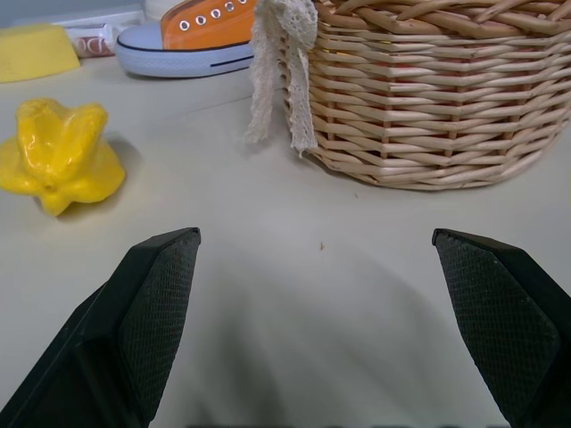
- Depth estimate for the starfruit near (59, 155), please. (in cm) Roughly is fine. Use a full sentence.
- In camera coordinates, the starfruit near (59, 155) has a depth of 19 cm.
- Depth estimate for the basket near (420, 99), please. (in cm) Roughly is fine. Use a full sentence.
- In camera coordinates, the basket near (420, 99) has a depth of 17 cm.
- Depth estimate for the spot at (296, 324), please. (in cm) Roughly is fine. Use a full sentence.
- In camera coordinates, the spot at (296, 324) has a depth of 14 cm.
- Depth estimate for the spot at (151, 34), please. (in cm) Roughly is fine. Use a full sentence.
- In camera coordinates, the spot at (151, 34) has a depth of 38 cm.
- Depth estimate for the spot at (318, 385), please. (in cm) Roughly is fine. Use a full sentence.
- In camera coordinates, the spot at (318, 385) has a depth of 12 cm.
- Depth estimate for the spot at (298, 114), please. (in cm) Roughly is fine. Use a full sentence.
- In camera coordinates, the spot at (298, 114) has a depth of 21 cm.
